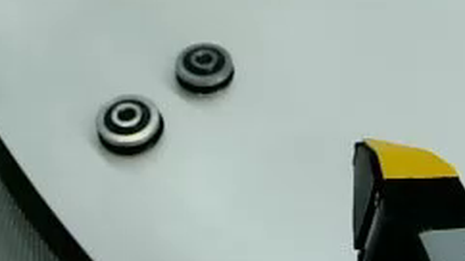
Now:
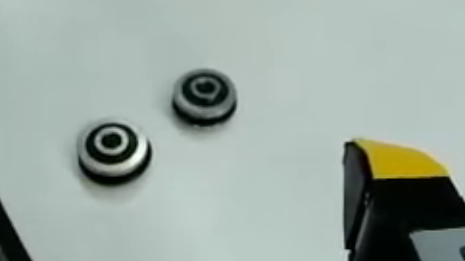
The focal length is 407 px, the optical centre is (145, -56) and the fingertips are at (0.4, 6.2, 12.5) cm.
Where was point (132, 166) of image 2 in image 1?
[147, 135]
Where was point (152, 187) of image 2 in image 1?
[166, 154]
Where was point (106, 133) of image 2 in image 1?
[122, 108]
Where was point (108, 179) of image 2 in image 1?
[127, 150]
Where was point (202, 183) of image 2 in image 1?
[210, 147]
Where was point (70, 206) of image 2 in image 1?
[96, 178]
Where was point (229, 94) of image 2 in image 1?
[226, 63]
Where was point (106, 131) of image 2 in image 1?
[121, 107]
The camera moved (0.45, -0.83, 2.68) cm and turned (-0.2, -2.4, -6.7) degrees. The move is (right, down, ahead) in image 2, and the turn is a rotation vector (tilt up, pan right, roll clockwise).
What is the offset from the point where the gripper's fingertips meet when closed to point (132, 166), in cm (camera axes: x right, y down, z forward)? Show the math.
Match in image 1: (147, 135)
Lens distortion: too large to triangulate
Depth by eye ≈ 20.5 cm
Right of the camera ≈ -0.7 cm
Down from the camera ≈ 12.5 cm
Offset = (right, down, depth) − fingertips = (-0.7, 12.5, 20.5) − (0.4, 6.2, 12.5) = (-1.1, 6.3, 8.0) cm
Between the fingers? no
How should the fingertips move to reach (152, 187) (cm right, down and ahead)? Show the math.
Match in image 1: (166, 154)
Lens distortion: too large to triangulate
Depth by eye ≈ 20.8 cm
Right of the camera ≈ 0.4 cm
Down from the camera ≈ 14.2 cm
Offset = (right, down, depth) − fingertips = (0.4, 14.2, 20.8) − (0.4, 6.2, 12.5) = (0.0, 8.0, 8.3) cm
Between the fingers? no
